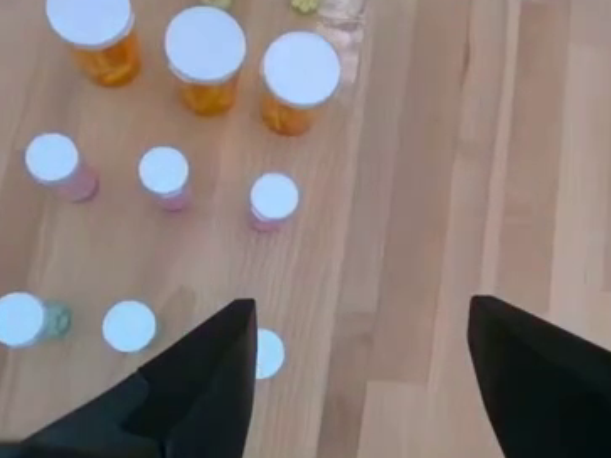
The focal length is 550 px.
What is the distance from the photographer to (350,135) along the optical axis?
389 millimetres

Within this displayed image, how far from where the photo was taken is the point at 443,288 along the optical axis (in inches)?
16.63

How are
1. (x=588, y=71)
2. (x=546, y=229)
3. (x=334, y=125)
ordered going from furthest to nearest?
(x=588, y=71) > (x=546, y=229) > (x=334, y=125)

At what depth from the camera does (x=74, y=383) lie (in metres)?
0.331

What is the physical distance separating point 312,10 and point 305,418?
0.284m

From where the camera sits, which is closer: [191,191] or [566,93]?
[191,191]

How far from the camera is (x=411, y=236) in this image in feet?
1.399

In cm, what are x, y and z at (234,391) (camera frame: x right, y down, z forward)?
(-1.2, 2.8, 9.3)

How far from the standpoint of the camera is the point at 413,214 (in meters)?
0.430

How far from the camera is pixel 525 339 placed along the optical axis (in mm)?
86

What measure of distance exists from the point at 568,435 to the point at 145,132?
0.340 meters

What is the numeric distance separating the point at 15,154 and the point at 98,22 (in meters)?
0.141

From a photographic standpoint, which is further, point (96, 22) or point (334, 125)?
point (334, 125)

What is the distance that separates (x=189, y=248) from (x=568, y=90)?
0.351 meters

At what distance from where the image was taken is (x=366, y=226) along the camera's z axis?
0.422 metres

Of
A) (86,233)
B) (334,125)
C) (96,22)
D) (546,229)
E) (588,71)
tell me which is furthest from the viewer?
(588,71)

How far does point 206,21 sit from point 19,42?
18.2cm

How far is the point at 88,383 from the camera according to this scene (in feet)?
1.089

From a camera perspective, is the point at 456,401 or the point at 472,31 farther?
the point at 472,31

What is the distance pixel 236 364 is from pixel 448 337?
350 millimetres

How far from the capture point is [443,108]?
1.480 feet

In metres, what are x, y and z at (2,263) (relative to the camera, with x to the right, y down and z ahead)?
(-0.209, 0.024, 0.379)

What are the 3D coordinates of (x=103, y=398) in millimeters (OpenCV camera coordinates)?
(-25, 21, 68)
